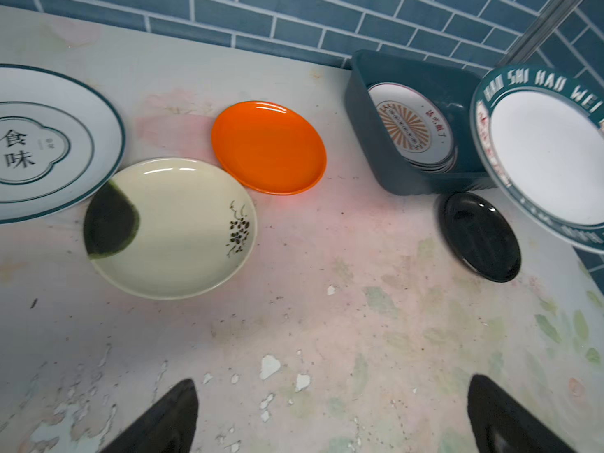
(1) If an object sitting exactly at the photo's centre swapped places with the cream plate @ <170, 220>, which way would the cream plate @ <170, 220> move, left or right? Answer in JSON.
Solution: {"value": "right"}
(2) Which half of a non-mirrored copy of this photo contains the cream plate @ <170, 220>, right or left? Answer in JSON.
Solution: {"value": "left"}
